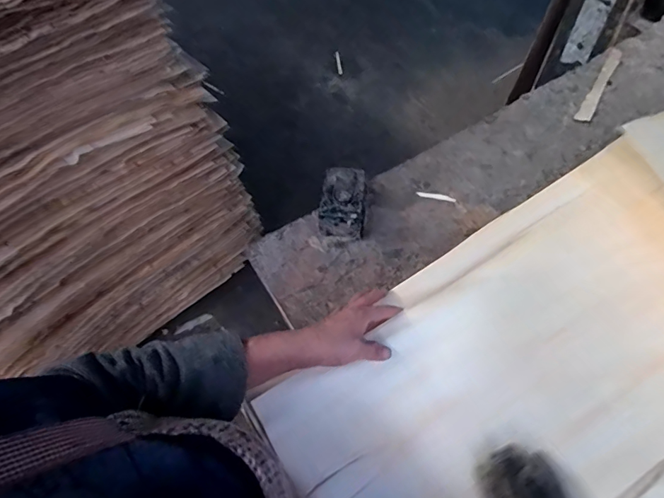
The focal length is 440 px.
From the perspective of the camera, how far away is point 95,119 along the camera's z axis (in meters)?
0.913

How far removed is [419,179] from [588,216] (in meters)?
0.274

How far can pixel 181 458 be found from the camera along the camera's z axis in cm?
29.7

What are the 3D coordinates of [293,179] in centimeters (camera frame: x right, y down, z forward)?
(-17.8, -31.9, 200.3)

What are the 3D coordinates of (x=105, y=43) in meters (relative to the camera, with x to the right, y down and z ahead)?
(-0.442, -0.401, 0.853)

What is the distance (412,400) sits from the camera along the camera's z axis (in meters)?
0.512

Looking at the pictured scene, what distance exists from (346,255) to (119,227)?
0.673m

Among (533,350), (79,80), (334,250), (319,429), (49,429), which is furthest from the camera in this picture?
(79,80)

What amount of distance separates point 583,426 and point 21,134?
3.365 ft

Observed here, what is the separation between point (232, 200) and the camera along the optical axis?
1306 millimetres

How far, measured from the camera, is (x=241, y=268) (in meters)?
1.512

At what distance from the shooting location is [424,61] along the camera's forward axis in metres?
2.237

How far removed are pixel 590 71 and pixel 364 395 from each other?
81.8 centimetres

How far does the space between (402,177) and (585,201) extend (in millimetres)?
289

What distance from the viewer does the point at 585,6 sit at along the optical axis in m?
1.069

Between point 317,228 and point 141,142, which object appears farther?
point 141,142

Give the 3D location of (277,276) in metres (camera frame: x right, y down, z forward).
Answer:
(-0.088, 0.044, 0.707)

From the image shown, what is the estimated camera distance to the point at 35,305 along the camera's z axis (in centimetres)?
104.8

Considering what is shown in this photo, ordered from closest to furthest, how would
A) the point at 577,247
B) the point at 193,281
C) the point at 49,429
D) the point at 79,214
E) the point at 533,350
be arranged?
the point at 49,429 → the point at 533,350 → the point at 577,247 → the point at 79,214 → the point at 193,281

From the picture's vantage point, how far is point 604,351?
21.17 inches

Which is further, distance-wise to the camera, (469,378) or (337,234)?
(337,234)

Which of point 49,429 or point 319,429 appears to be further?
point 319,429

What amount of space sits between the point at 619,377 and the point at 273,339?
16.28 inches
